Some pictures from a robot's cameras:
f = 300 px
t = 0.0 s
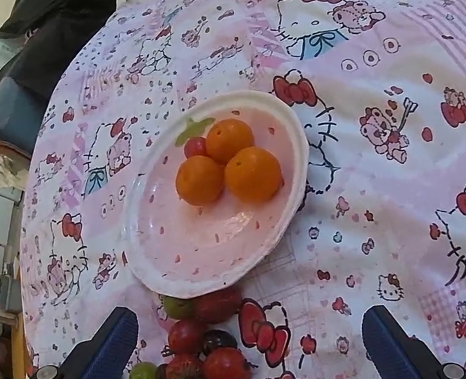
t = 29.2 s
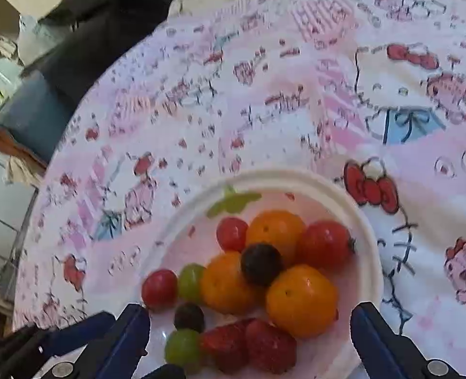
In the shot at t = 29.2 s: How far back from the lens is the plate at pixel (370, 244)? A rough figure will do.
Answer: The estimated depth of the plate at pixel (370, 244) from the camera is 0.16 m.
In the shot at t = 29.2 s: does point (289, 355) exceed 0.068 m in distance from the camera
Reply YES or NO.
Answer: YES.
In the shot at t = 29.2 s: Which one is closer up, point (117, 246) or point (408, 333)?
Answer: Between point (408, 333) and point (117, 246), the nearer to the camera turns out to be point (408, 333).
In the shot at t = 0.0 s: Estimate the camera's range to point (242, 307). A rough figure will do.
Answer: The camera sees point (242, 307) at a depth of 0.22 m.
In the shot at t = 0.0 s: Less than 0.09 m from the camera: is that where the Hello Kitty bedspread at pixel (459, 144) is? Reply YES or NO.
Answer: NO.
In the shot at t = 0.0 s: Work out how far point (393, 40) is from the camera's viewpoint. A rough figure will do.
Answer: The camera's distance to point (393, 40) comes out to 0.22 m.
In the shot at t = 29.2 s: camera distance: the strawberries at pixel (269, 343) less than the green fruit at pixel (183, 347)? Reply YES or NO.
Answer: YES.
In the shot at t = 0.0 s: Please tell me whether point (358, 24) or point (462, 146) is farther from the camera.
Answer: Seen from the camera, of point (358, 24) and point (462, 146) the further one is point (358, 24).
